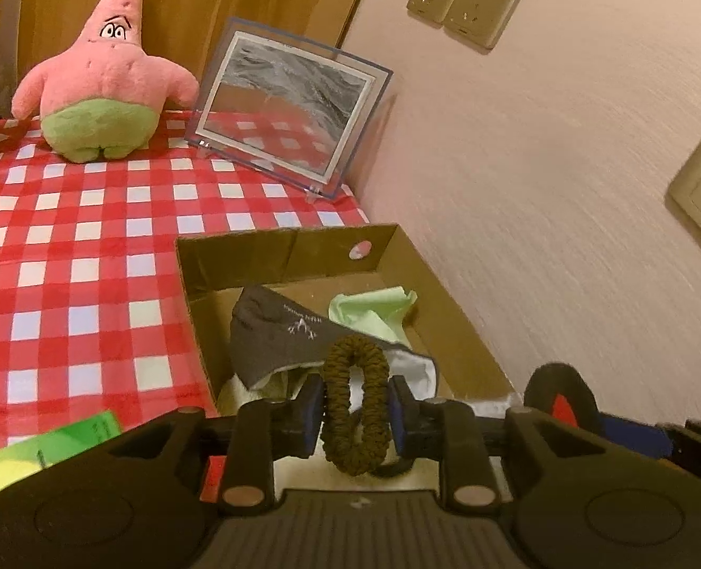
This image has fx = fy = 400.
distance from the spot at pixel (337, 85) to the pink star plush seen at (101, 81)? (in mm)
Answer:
Roughly 274mm.
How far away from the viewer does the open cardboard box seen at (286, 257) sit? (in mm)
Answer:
Roughly 343mm.
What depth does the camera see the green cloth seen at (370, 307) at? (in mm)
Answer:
Roughly 335mm.
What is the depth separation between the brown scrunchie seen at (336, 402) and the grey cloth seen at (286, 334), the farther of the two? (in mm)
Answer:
Roughly 136mm.
